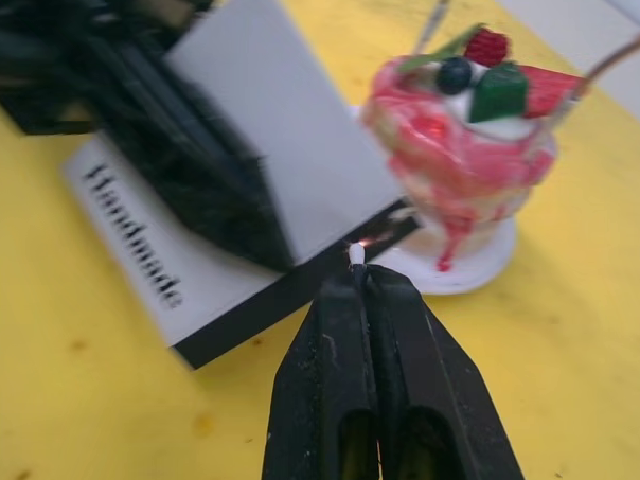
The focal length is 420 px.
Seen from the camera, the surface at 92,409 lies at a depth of 13.3 cm.
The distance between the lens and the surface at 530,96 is 15.5 cm.
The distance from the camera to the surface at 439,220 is 17.5 cm.
